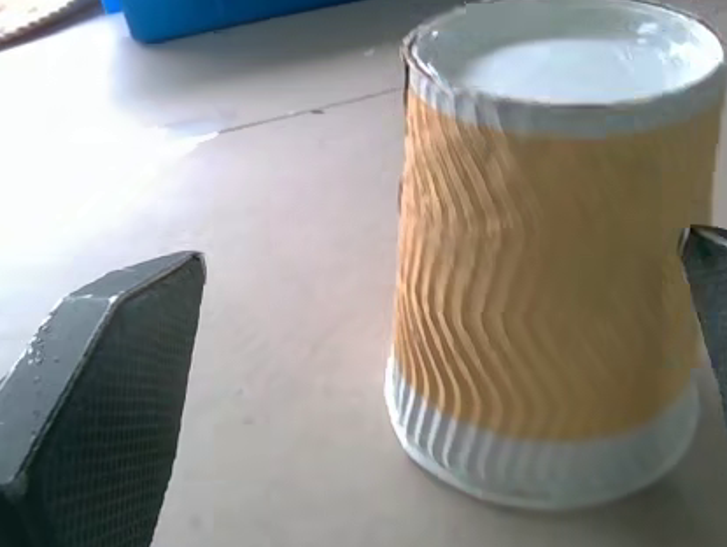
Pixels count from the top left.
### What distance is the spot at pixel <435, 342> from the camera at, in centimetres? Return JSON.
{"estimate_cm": 12.3}

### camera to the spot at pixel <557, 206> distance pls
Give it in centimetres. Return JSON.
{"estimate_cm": 10.1}

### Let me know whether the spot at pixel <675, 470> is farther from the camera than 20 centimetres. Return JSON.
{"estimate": false}

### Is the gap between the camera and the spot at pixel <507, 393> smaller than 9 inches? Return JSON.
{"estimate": true}

